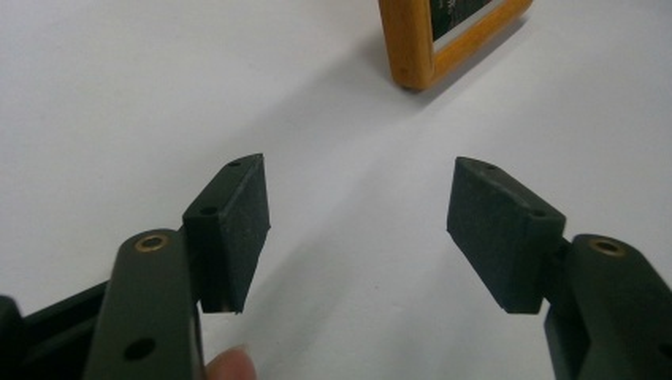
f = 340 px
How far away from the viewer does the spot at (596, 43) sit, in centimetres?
21 centimetres

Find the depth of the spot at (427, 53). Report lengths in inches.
6 inches

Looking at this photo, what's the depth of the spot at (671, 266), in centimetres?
14 centimetres

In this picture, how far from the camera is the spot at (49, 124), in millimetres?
162 millimetres

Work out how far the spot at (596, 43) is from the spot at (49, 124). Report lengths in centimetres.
31 centimetres

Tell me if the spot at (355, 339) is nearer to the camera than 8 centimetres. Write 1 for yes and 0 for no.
0

